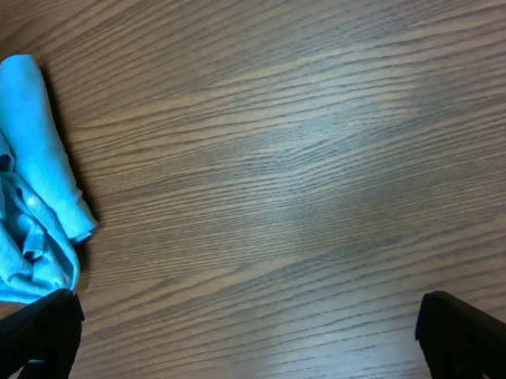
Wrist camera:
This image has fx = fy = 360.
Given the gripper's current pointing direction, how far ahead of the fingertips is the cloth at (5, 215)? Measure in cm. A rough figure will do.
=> Around 20 centimeters
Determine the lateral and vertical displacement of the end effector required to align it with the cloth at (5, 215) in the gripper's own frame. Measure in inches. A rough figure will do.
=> 8 inches to the left and 4 inches down
